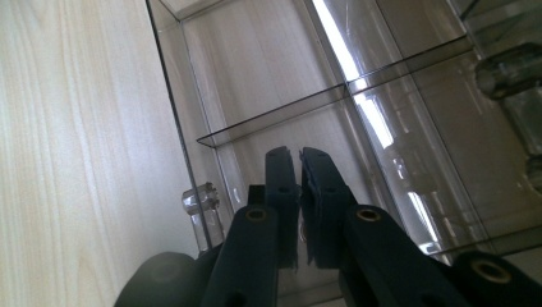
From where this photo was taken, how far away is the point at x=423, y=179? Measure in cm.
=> around 11.1cm
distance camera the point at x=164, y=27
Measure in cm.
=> around 14.9cm
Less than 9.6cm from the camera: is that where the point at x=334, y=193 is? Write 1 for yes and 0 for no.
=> 1
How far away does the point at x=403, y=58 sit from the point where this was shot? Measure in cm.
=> around 12.0cm
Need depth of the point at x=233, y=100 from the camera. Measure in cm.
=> around 13.4cm
